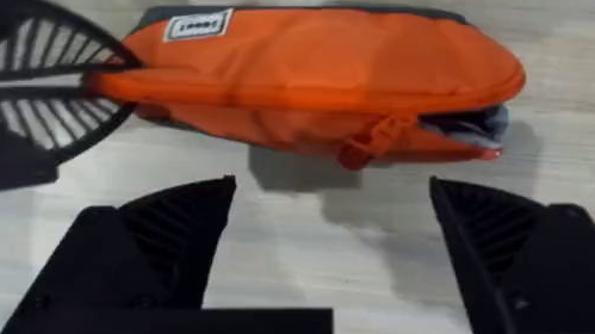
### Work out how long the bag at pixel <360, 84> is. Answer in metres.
About 0.20 m.

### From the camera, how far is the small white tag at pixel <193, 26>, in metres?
About 0.24 m.

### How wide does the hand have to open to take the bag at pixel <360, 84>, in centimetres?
About 8 cm.

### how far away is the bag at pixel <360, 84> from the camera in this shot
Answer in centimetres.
About 19 cm.

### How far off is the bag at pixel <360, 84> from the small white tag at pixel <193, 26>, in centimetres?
About 11 cm.

